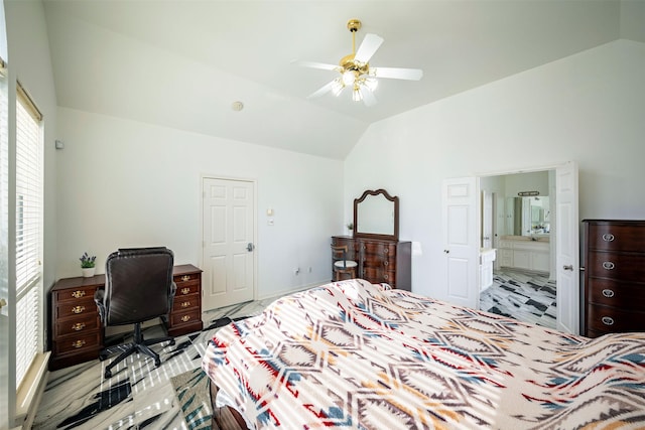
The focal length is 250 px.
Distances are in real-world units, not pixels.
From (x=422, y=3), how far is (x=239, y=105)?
8.23 feet

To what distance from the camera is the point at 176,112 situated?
3395 mm

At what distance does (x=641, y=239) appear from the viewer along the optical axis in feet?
7.32

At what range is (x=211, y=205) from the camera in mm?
3941

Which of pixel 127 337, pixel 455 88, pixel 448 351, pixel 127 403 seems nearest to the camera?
pixel 448 351

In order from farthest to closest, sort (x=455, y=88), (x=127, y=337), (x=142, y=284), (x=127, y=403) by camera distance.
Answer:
(x=455, y=88) → (x=127, y=337) → (x=142, y=284) → (x=127, y=403)

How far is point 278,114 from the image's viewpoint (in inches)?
156

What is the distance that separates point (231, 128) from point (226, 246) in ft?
6.14

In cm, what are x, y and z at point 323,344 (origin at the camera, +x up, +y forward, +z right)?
(-78, 151, 0)

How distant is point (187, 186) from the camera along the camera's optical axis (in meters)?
3.71

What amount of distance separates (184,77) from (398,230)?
394 cm

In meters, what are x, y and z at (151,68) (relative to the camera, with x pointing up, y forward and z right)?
(1.66, 2.86, -1.95)

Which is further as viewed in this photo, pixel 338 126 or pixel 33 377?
pixel 338 126

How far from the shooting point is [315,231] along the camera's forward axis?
526 cm

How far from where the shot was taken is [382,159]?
16.0 ft

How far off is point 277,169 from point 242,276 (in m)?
2.01

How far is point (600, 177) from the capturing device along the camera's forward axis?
279 centimetres

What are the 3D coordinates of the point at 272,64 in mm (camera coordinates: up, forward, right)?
(1773, 2959, -589)

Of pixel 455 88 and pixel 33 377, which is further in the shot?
pixel 455 88

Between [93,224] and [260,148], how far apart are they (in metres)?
2.54

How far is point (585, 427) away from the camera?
0.79 m

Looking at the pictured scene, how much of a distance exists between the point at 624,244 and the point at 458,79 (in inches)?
99.4

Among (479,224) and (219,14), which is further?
(479,224)
